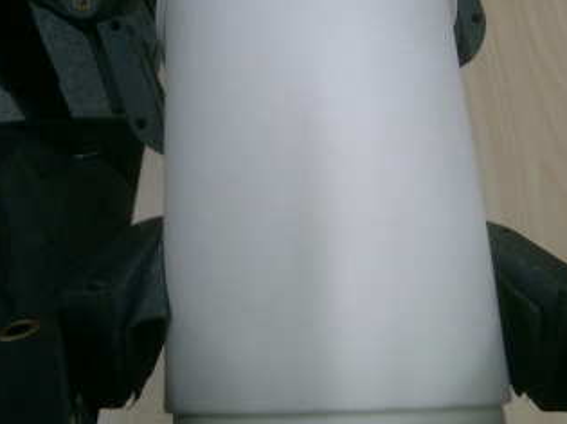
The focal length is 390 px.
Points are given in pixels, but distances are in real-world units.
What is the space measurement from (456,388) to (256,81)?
6.4 cm

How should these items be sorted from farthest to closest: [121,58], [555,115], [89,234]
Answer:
[89,234], [555,115], [121,58]

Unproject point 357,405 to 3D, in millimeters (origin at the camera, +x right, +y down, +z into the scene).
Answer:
(12, 30, 61)

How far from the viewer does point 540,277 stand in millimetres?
71

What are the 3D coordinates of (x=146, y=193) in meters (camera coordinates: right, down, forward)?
(-0.079, -0.011, 0.223)

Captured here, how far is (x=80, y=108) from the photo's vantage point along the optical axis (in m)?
0.893

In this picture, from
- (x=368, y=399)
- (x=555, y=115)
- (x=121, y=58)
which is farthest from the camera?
(x=555, y=115)

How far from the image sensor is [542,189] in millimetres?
230

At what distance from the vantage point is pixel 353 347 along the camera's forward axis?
63mm

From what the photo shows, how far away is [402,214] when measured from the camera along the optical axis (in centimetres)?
6.9

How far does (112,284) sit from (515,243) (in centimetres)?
7.9

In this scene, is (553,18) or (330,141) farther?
(553,18)

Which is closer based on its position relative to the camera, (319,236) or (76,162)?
(319,236)

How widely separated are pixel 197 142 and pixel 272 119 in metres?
0.016

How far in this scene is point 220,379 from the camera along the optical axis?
0.065m

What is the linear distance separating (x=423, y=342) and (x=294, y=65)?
5.3 cm

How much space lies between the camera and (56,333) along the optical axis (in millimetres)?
60

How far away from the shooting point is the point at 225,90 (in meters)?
0.074

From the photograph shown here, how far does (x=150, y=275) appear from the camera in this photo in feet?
0.244

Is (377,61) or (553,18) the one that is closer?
(377,61)

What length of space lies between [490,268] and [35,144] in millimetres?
387

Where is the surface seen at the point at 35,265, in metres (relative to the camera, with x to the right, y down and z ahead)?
(-0.193, 0.041, 0.299)
